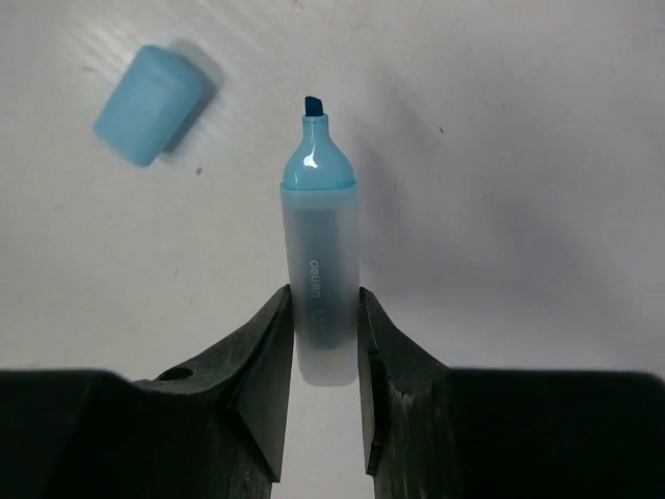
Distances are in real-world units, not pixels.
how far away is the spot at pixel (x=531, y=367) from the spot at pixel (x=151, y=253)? 7.6 in.
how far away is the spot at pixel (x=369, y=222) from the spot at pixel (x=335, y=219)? 2.0 in.
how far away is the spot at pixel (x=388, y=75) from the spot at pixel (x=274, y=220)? 2.8 in.
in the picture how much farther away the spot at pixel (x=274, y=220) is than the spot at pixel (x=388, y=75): 1.2 in.
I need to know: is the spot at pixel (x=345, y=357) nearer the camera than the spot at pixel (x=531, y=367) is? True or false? True.
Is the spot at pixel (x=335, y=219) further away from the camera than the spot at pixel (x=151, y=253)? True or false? False.
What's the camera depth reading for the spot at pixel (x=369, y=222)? 6.7 in.
